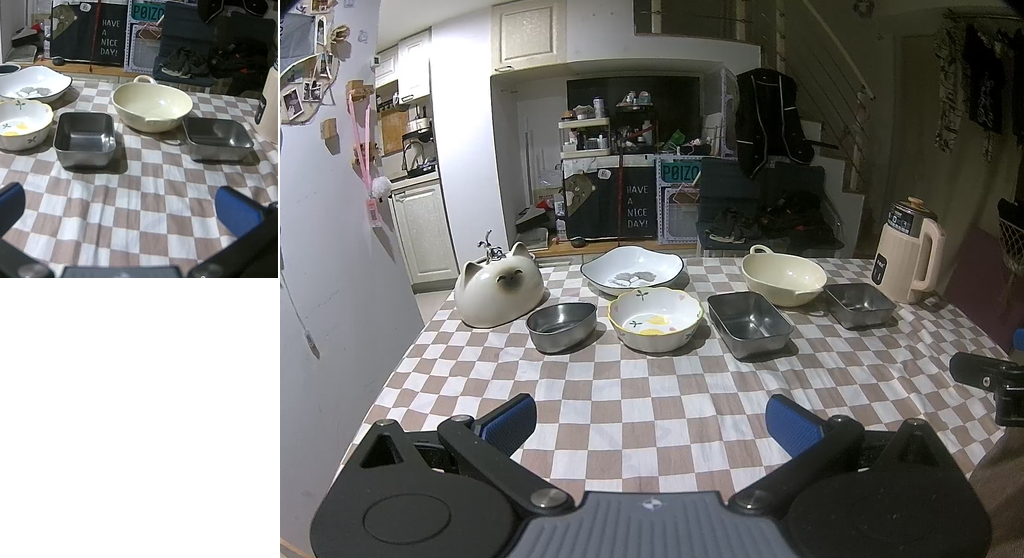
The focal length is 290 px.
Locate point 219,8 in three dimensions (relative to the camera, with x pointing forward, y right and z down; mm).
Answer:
(1957, 602, -944)

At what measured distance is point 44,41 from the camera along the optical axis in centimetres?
237.0

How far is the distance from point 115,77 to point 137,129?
1.796m

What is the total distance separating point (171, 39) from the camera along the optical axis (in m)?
2.062

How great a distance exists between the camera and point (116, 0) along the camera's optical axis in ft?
6.815

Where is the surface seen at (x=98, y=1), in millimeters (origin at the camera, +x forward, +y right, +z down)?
(2091, -305, -1062)

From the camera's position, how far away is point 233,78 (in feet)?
6.364

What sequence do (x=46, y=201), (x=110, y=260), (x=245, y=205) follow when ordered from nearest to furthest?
(x=245, y=205), (x=110, y=260), (x=46, y=201)

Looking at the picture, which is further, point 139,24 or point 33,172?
point 139,24

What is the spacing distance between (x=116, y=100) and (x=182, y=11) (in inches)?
63.04

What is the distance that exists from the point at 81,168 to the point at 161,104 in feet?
0.964

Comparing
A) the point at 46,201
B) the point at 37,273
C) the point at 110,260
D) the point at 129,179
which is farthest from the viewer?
the point at 129,179

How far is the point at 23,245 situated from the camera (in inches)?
13.87

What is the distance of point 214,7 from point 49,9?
1470 mm

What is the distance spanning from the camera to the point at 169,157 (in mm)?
568

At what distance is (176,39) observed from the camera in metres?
2.060

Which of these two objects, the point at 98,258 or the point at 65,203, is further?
the point at 65,203

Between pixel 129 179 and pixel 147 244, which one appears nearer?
pixel 147 244

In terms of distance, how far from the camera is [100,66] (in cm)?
236.4

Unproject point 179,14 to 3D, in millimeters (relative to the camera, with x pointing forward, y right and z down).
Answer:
(1982, 299, -892)

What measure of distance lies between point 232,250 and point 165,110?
63.8cm

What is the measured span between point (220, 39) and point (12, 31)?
1763 millimetres

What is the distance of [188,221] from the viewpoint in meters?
0.436
